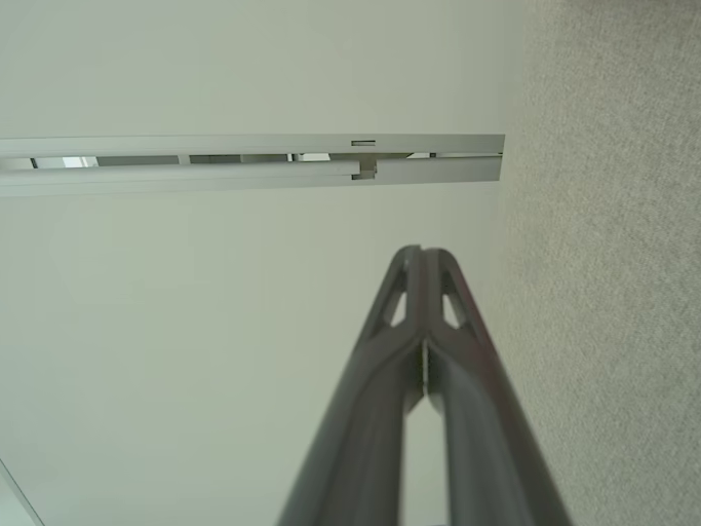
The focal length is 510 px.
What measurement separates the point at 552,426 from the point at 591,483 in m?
0.049

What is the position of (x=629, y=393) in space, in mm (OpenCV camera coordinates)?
(123, 58, 217)

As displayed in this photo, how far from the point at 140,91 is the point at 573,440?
0.592 m

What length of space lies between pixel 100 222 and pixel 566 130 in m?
0.624

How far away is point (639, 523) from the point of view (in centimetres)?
21.8

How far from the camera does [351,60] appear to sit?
2.001ft

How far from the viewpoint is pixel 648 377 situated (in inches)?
7.99

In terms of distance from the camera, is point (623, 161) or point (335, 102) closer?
point (623, 161)

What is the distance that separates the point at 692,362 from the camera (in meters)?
0.174

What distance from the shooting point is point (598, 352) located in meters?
0.242

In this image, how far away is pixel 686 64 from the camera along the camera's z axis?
0.162m

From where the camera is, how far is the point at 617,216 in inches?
8.47

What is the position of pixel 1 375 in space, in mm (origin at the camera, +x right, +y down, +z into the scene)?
(-528, 169, 829)

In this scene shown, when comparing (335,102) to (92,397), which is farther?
(92,397)

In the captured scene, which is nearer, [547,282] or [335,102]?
[547,282]

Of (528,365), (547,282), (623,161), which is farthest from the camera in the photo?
(528,365)

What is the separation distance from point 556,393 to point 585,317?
0.227ft

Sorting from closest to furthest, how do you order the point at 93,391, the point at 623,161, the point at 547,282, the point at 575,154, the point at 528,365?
the point at 623,161
the point at 575,154
the point at 547,282
the point at 528,365
the point at 93,391

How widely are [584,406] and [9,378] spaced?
2.829 feet

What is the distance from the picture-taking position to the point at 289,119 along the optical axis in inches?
25.44

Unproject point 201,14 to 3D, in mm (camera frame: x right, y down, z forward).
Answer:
(-171, -284, 574)

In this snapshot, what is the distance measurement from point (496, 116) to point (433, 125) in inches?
3.41

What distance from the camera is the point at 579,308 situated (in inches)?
10.24
